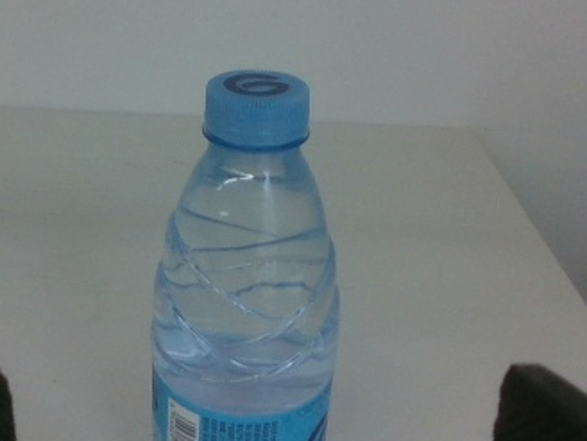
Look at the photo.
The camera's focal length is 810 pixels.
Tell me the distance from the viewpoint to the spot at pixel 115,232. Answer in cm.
Looks like 47.5 cm.
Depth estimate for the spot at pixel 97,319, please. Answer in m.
It's roughly 0.397 m from the lens.
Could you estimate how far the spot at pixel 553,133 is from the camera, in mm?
The spot at pixel 553,133 sits about 677 mm away.
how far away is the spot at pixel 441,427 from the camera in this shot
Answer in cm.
That's 35.2 cm.
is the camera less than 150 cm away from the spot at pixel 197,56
Yes
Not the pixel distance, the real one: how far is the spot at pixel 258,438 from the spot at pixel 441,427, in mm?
About 115 mm, straight-line.
